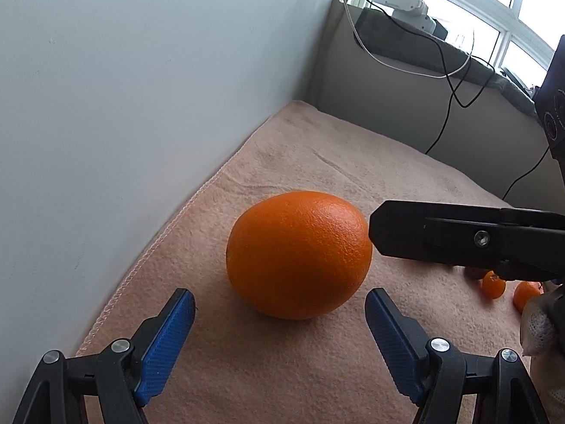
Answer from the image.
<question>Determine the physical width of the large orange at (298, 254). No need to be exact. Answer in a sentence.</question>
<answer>The large orange at (298, 254) is roughly 0.07 m across.</answer>
